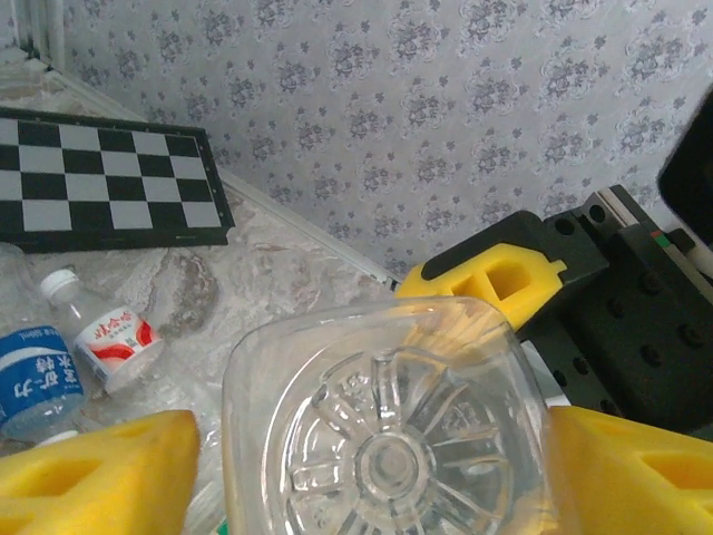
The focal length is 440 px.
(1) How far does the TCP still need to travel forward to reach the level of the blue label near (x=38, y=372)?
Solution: 210 mm
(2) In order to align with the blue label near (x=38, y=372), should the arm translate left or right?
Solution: Left
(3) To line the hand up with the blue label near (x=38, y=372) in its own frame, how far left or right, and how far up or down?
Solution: Left 268 mm / down 157 mm
